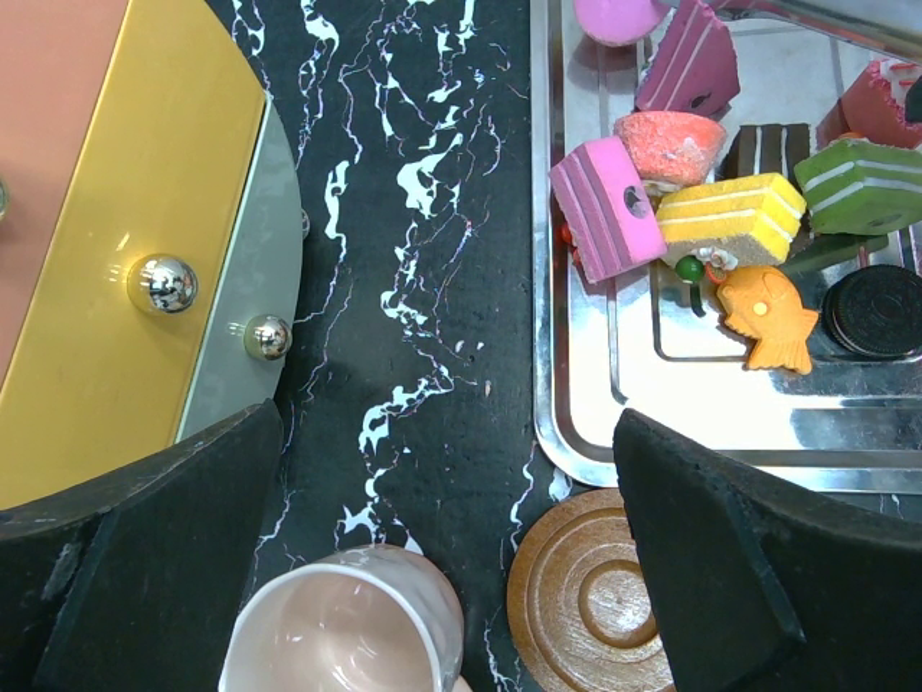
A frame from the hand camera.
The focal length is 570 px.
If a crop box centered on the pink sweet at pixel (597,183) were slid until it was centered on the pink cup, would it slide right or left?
left
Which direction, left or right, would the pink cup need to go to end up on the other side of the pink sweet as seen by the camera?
right
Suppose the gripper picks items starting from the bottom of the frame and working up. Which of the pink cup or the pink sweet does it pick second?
the pink sweet
